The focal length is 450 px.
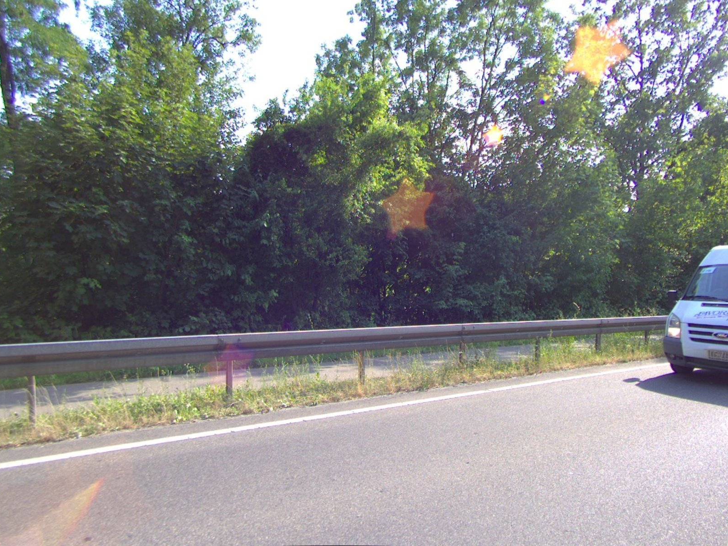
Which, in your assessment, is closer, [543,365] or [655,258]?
[543,365]

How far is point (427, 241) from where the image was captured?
1585cm

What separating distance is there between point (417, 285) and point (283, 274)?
7760 mm

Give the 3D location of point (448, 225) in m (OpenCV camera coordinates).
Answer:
(2.66, -1.45, 14.42)

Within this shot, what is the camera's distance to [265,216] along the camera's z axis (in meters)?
9.34

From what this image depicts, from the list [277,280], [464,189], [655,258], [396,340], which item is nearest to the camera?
[396,340]

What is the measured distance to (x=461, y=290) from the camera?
13600mm

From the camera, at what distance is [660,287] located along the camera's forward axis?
19.1 m

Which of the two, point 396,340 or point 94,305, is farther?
point 94,305

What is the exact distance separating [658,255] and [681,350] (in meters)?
9.00

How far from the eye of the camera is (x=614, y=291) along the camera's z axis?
58.5 ft

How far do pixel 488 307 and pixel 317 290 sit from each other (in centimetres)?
633

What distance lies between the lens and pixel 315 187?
32.3ft

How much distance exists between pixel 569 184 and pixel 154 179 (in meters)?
12.0

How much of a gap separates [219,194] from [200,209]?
101 centimetres

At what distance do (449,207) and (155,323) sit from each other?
8.80 meters

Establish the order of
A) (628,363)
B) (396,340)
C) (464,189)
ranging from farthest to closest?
(464,189) > (628,363) > (396,340)

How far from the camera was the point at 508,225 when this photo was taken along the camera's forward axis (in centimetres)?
1441

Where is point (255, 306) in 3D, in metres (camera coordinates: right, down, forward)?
(-2.35, 0.69, 9.50)

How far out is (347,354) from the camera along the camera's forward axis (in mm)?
9119

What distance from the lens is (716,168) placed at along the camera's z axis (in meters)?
21.1

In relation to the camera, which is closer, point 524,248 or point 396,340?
point 396,340

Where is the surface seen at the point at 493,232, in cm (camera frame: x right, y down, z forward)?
(380, -114, 1344)
